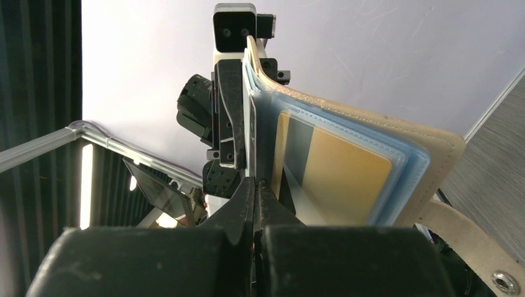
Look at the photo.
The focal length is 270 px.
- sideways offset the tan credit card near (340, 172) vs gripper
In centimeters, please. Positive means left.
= -3.8
